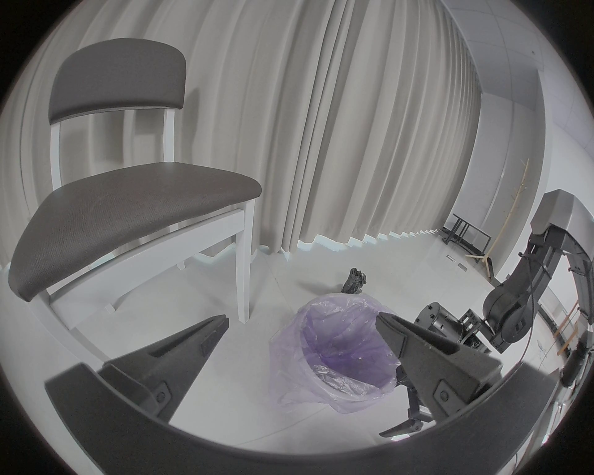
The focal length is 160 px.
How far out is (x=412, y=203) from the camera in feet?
4.177

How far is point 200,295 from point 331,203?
79.5 centimetres

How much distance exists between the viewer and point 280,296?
0.604 meters

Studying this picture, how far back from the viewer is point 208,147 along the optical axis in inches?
17.68

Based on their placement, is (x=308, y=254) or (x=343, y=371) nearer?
(x=343, y=371)

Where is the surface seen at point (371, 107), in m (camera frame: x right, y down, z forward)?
(0.393, -0.682, 0.638)

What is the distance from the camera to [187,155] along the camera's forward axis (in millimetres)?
483

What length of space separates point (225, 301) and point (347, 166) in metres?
0.860

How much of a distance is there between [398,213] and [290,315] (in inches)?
49.01

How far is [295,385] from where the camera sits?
7.89 inches

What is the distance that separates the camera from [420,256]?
1.182 m

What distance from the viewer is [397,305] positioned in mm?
660

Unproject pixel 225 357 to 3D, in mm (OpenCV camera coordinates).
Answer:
(-197, 330, 363)

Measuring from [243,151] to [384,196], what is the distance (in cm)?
98.1

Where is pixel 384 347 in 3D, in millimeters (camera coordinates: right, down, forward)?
(188, 230, 273)

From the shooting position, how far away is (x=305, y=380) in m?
0.195

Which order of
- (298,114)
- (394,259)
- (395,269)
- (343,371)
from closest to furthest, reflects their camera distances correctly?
(343,371)
(298,114)
(395,269)
(394,259)

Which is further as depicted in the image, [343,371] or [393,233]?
[393,233]

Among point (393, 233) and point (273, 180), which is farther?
point (393, 233)

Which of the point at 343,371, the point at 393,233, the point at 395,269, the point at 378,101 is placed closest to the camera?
the point at 343,371

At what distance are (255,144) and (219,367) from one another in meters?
0.722

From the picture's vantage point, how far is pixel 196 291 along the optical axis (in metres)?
0.519

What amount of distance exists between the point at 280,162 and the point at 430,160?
4.367ft
